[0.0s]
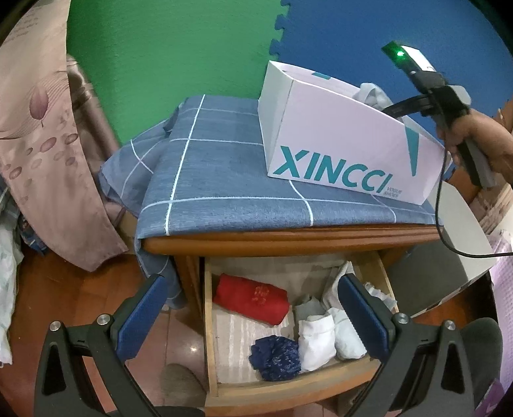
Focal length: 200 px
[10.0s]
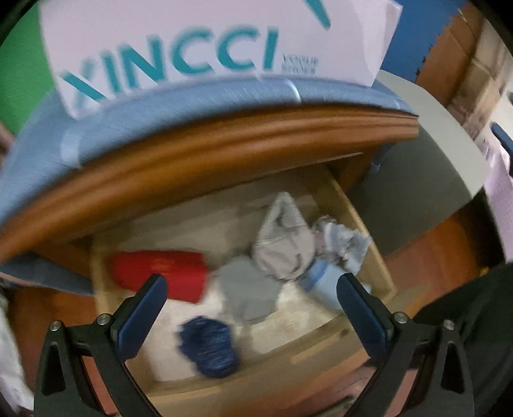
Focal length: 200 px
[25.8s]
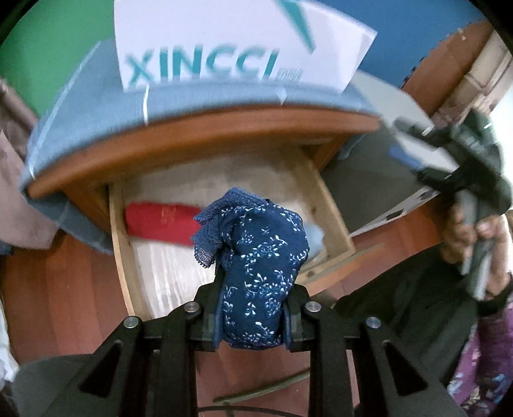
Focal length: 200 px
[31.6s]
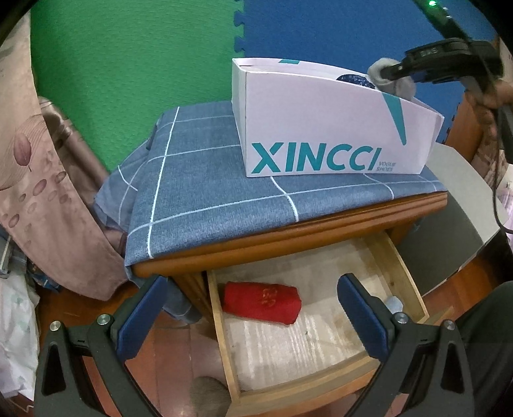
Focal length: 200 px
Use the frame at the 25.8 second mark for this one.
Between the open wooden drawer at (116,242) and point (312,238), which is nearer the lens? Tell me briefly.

The open wooden drawer at (116,242) is the nearer one.

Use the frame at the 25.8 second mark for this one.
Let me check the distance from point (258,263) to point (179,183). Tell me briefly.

~32.3 cm

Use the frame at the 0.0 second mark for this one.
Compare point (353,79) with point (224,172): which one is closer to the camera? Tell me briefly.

Point (224,172) is closer.

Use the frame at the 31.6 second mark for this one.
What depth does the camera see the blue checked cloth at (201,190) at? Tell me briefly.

Looks like 20.6 cm.

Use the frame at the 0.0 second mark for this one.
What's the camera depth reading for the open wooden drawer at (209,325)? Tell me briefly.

Looks like 24.8 cm.

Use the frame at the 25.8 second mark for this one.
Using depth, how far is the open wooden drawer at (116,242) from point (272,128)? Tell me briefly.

Around 25.3 cm.

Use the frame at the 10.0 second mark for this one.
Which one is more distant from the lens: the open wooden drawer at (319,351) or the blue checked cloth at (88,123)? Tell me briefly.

Probably the open wooden drawer.

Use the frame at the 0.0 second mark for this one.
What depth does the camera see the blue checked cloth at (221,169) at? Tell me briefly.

Estimated at 22.7 cm.

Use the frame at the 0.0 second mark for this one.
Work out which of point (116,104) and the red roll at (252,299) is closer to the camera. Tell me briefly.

It's the red roll at (252,299).

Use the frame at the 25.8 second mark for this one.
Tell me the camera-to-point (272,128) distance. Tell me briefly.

It's roughly 17.5 cm from the lens.

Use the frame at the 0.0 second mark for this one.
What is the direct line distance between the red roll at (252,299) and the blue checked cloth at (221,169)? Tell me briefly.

Somewhere around 21.4 cm.

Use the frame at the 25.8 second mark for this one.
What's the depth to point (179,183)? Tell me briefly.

About 36.9 cm from the camera.

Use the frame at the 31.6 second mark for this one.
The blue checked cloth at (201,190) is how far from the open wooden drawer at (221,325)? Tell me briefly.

It comes to 19.4 cm.

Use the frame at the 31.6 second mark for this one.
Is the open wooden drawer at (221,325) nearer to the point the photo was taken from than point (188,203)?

No

